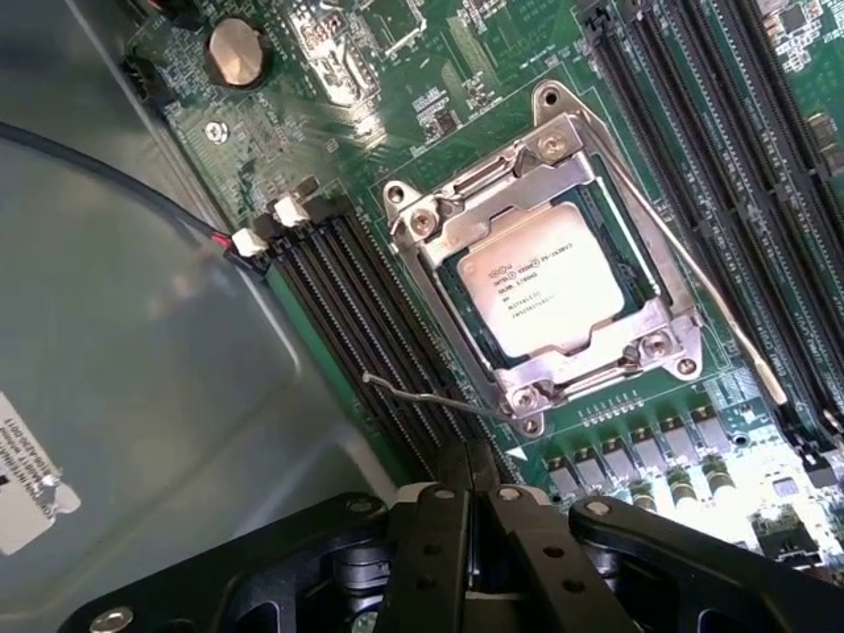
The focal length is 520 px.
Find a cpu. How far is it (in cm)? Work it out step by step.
Position in the image: (546, 284)
Edges: (509, 228), (579, 347)
Span in pixels = √((579 − 509)² + (347 − 228)²) = 138 px
True span ≈ 4.5 cm
Depth = focal length × true span ÷ span in pixels = 520 × 4.5 ÷ 138 = 17.0 cm
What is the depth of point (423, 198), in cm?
17.0
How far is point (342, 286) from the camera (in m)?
0.192
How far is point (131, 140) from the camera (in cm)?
17.5
